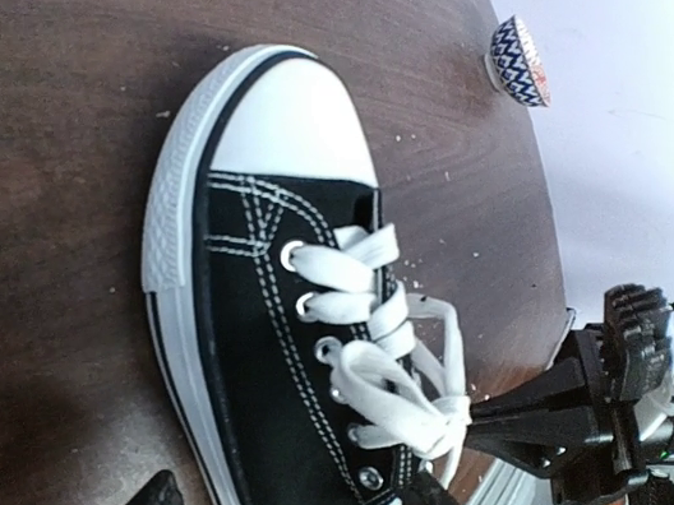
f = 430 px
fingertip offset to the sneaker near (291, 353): Left by 0.0 inches, up by 0.3 inches, forward by 1.9 inches
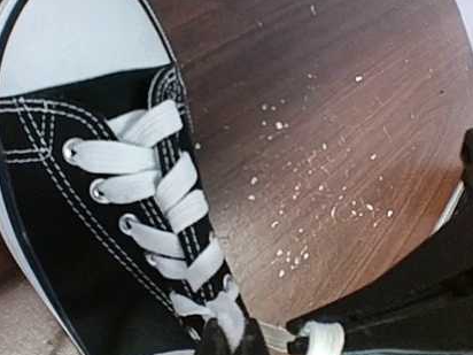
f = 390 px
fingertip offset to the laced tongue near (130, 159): Left by 1.4 inches, up by 1.0 inches, forward by 2.1 inches
